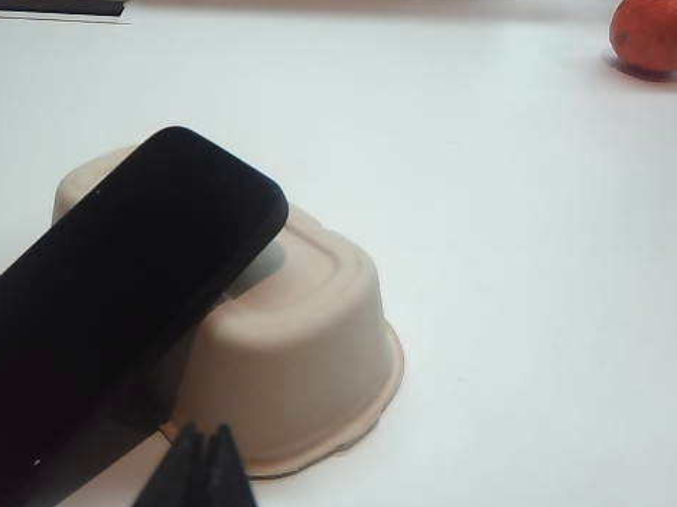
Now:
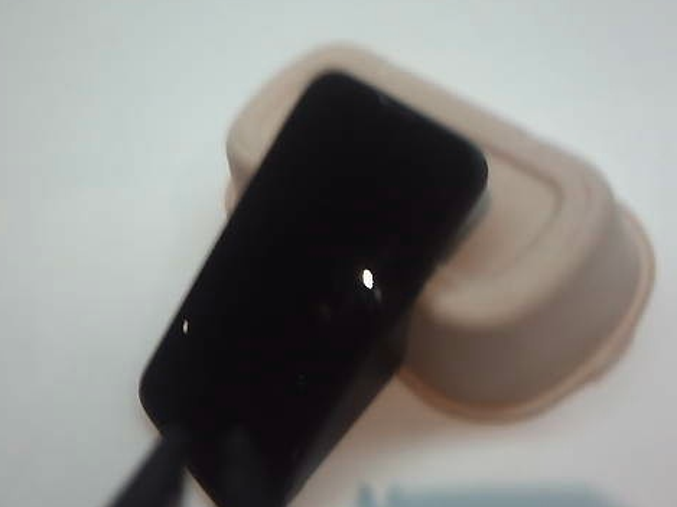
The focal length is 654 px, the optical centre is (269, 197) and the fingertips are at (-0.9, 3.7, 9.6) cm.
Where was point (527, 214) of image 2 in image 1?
[309, 273]
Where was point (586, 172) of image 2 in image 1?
[360, 252]
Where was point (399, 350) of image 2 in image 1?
[168, 402]
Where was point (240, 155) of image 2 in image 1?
[69, 193]
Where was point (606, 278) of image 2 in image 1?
[364, 345]
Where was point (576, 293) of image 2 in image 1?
[338, 343]
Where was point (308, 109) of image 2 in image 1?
[146, 151]
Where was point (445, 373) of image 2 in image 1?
[210, 410]
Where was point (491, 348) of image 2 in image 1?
[260, 378]
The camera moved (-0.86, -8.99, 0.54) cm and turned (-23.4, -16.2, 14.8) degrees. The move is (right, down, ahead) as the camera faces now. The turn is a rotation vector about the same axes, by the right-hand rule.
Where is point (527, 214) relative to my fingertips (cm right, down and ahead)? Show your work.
Match in image 1: (309, 273)
Lens distortion: small
Corrected for the turn = (309, 273) rotated by (23.4, 16.2, -14.8) degrees = (493, -44)
Shift in y = -44 - 214 = -258 px
Pixels from centre = -44 - 197 = -241 px
Depth = (focal length · move down - pixels from centre · move ahead) / shift = (654 · (-8.99) - (-241) · 0.54) / (-258) = (-5879.46 - (-130.14)) / (-258) = -5749.32 / (-258) = 22.3 cm
Right of the camera = (x - centre x) · depth / focal length = (527 - 269) · 22.3 / 654 = 8.8 cm
Down from the camera = (y - centre y) · depth / focal length = (214 - 197) · 22.3 / 654 = 0.6 cm
Offset = (right, down, depth) - fingertips = (8.8, 0.6, 22.3) - (-0.9, 3.7, 9.6) = (9.7, -3.1, 12.7) cm
Would the fingertips close on that exact spot? no
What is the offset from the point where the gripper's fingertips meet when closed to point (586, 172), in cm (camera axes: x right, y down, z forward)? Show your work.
Match in image 1: (360, 252)
Lens distortion: small
Corrected for the turn = (360, 252) rotated by (23.4, 16.2, -14.8) degrees = (550, -86)
Shift in y = -86 - 172 = -258 px
Pixels from centre = -86 - 197 = -283 px
Depth = (focal length · move down - pixels from centre · move ahead) / shift = (654 · (-8.99) - (-283) · 0.54) / (-258) = (-5879.46 - (-152.82)) / (-258) = -5726.64 / (-258) = 22.2 cm
Right of the camera = (x - centre x) · depth / focal length = (586 - 269) · 22.2 / 654 = 10.8 cm
Down from the camera = (y - centre y) · depth / focal length = (172 - 197) · 22.2 / 654 = -0.8 cm
Offset = (right, down, depth) - fingertips = (10.8, -0.8, 22.2) - (-0.9, 3.7, 9.6) = (11.7, -4.5, 12.6) cm
Would the fingertips close on that exact spot? no
